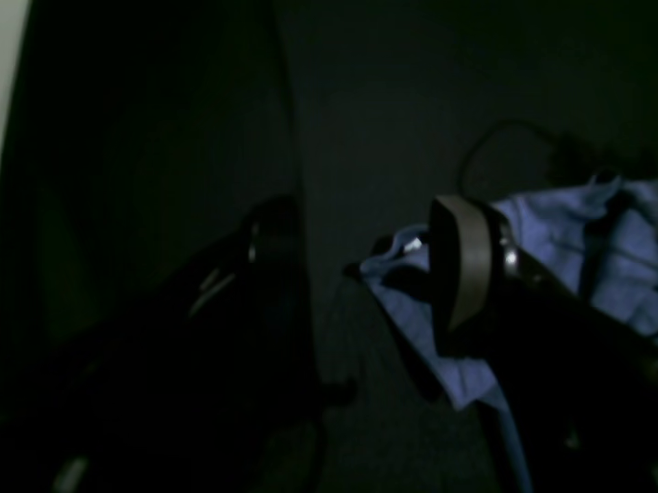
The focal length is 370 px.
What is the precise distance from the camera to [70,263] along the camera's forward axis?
29.1 cm

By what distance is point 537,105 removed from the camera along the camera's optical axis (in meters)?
0.344

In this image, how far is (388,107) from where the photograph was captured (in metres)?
0.343

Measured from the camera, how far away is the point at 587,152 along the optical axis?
0.323m

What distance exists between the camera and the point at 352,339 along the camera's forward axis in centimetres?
26.6

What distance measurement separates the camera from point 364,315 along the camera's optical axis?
272 millimetres

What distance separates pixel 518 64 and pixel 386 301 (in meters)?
0.289

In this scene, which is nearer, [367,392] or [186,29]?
[367,392]

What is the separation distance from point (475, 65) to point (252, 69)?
0.718 ft

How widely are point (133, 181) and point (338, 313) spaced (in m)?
0.194

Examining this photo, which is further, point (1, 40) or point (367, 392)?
point (1, 40)

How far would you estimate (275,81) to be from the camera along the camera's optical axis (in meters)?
0.354

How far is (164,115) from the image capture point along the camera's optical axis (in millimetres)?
339

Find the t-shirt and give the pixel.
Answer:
(578, 253)

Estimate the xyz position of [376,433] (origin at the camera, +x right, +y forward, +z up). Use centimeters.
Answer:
(3.2, 24.4, -12.5)

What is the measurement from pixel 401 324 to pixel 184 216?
0.187m

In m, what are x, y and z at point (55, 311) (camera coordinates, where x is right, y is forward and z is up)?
(-0.187, 0.278, -0.045)
